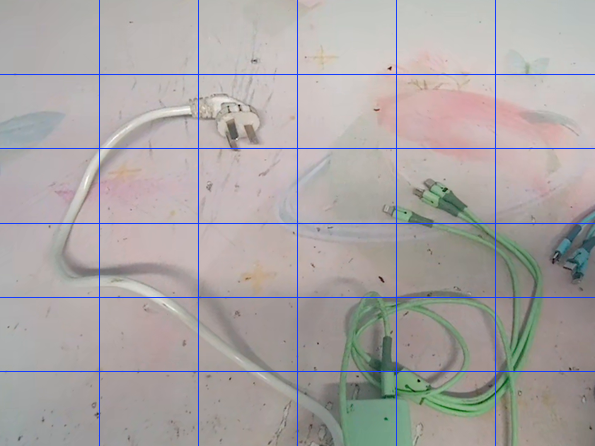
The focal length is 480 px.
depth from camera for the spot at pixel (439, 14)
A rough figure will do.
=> About 49 cm
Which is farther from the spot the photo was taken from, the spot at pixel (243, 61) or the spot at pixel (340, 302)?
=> The spot at pixel (243, 61)
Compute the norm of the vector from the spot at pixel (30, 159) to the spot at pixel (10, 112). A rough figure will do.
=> About 5 cm
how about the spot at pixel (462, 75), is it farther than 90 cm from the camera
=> No
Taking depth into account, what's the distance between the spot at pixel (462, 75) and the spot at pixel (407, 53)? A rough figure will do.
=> About 6 cm
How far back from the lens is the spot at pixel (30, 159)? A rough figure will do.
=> About 42 cm
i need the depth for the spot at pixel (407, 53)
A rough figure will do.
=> About 46 cm
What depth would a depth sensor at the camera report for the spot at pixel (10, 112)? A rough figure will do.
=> About 44 cm
